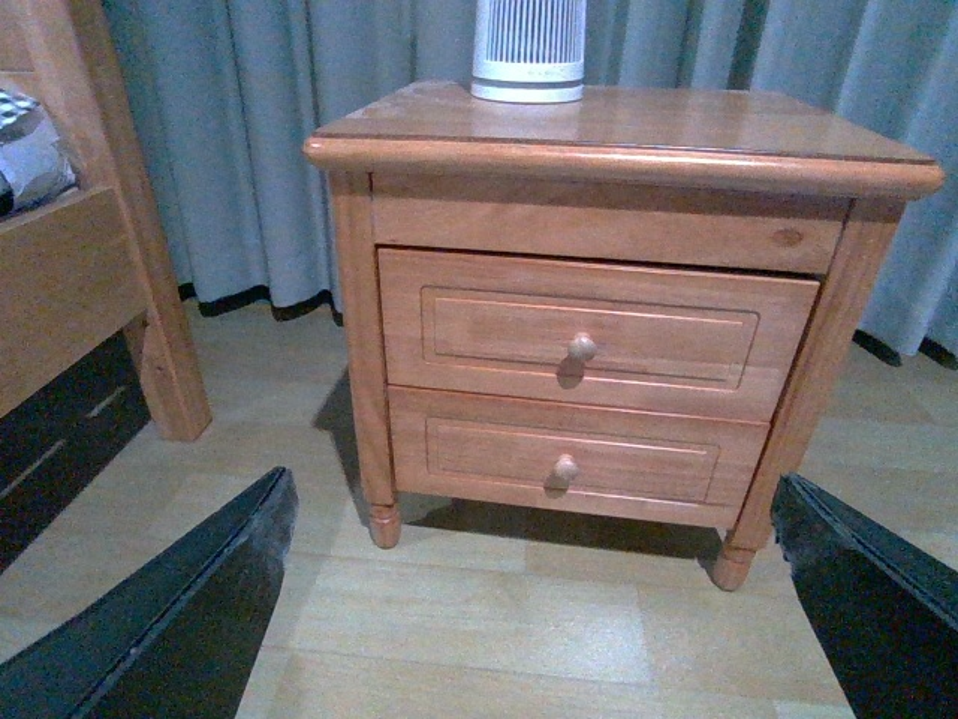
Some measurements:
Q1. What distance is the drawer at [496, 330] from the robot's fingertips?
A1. 16.0 in.

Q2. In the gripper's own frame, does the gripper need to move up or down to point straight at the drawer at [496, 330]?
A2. Down.

